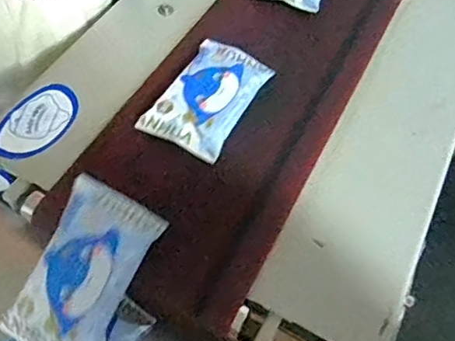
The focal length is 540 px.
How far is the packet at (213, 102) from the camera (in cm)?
55.7
